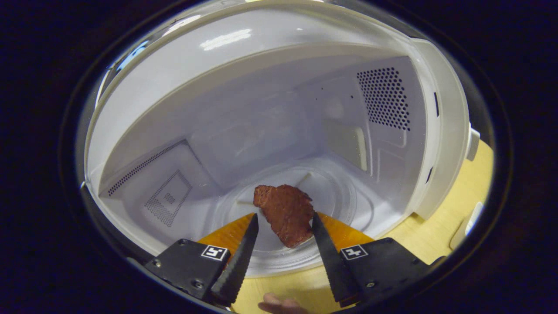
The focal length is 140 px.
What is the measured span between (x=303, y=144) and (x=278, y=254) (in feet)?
0.879

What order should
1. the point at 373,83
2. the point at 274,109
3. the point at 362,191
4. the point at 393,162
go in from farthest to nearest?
the point at 274,109
the point at 362,191
the point at 393,162
the point at 373,83

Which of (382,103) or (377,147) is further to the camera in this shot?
(377,147)

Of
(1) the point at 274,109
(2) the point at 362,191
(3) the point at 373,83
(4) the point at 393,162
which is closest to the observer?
(3) the point at 373,83

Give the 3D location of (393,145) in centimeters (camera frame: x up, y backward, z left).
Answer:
(1.5, -10.2, -11.1)

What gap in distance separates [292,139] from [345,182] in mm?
170

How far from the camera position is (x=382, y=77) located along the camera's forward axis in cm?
7.4

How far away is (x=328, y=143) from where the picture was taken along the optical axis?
0.265m

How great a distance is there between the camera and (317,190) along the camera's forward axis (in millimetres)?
218

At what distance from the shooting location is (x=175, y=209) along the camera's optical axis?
17.1 centimetres

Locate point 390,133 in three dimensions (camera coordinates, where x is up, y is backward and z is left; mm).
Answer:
(29, -100, -106)

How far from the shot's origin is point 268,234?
0.548ft

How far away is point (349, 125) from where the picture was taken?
0.553ft

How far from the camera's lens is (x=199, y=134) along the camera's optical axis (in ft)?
0.863

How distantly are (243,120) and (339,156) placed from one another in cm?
20.8

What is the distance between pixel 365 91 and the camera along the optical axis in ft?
0.353

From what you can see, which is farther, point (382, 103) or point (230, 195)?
point (230, 195)

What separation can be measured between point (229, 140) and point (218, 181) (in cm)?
12.0

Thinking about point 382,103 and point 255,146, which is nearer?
point 382,103

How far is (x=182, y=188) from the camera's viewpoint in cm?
22.2

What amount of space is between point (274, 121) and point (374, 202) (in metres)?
0.257

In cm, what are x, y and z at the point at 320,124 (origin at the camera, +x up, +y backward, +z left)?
(7.9, -26.1, -8.0)

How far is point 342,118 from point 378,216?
0.157 metres
